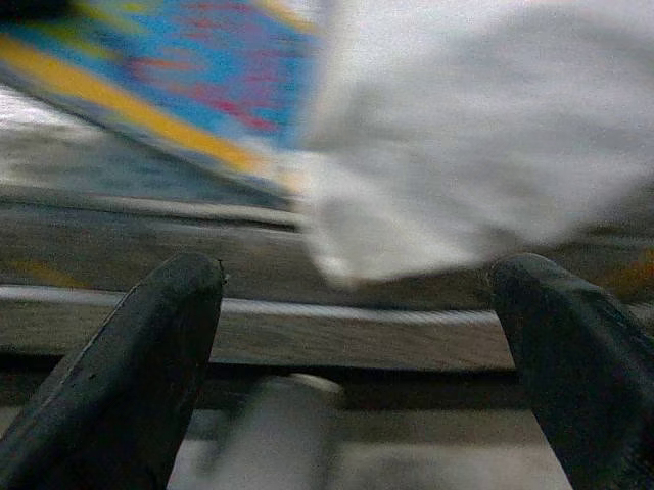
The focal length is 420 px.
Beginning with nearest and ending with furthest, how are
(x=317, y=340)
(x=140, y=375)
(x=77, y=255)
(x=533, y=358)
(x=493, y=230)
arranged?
(x=140, y=375) → (x=533, y=358) → (x=493, y=230) → (x=77, y=255) → (x=317, y=340)

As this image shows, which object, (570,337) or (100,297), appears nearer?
(570,337)

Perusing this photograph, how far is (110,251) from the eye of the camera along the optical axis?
245 millimetres

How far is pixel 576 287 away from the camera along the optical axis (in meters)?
0.075

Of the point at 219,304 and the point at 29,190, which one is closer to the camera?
the point at 219,304

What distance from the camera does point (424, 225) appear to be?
226mm

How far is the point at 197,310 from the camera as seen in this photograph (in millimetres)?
81

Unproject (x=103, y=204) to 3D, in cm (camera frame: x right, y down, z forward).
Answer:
(-12.6, -2.1, 23.3)

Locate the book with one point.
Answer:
(162, 83)

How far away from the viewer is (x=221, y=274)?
0.322ft

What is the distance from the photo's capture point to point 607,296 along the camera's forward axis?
2.87 inches

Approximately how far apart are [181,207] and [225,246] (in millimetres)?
33

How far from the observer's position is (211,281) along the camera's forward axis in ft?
0.291

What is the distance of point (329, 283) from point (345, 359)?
0.133 meters

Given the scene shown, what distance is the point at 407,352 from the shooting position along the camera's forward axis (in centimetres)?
34.3

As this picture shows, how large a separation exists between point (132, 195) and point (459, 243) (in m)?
0.186

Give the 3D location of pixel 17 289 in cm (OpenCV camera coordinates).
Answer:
(-19.9, 3.1, 26.6)

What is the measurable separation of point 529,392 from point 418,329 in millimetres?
209
